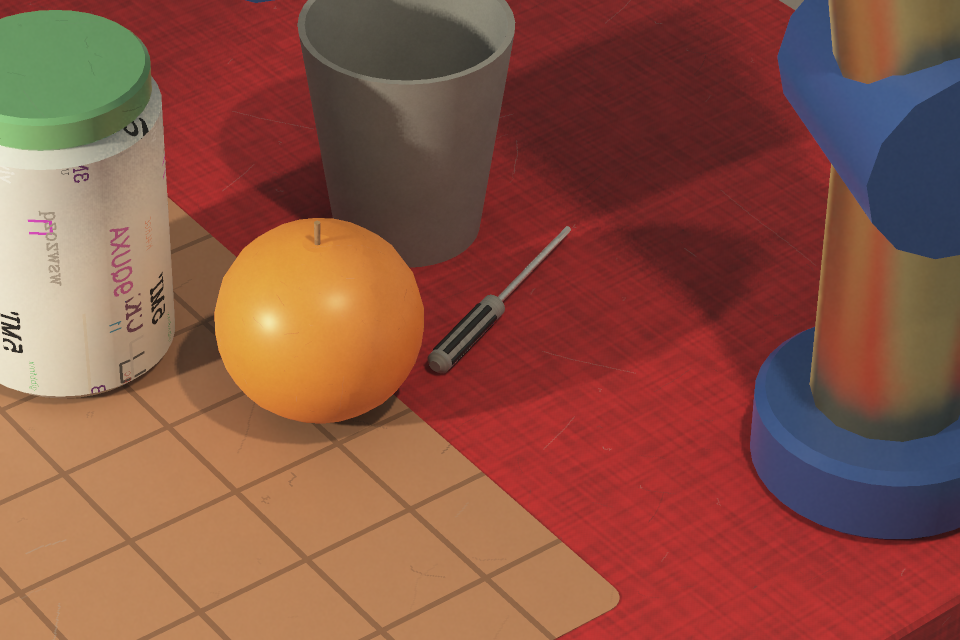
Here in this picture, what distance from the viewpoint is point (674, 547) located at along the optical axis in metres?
1.232

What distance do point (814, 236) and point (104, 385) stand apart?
32.1cm

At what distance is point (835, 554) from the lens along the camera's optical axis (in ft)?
4.035

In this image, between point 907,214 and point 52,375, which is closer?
point 907,214

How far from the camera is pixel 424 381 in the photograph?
1.310 m

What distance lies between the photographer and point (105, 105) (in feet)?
4.001

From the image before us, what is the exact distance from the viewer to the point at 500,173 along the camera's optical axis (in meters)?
1.426

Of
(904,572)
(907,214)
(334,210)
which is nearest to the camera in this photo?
(907,214)

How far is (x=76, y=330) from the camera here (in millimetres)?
1269

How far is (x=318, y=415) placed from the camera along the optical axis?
4.132 ft

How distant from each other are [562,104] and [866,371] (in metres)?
0.304

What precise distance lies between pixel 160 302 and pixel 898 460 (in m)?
0.305

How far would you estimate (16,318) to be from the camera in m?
1.267

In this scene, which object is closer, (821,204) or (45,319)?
(45,319)

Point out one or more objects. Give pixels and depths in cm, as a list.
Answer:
- cup (408, 130): 131.3 cm

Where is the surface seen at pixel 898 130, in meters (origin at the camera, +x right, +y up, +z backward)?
(0.146, 0.066, -1.115)

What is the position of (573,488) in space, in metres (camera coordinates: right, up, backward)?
(0.037, -0.067, -1.258)

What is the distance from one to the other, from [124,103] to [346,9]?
16.7 centimetres
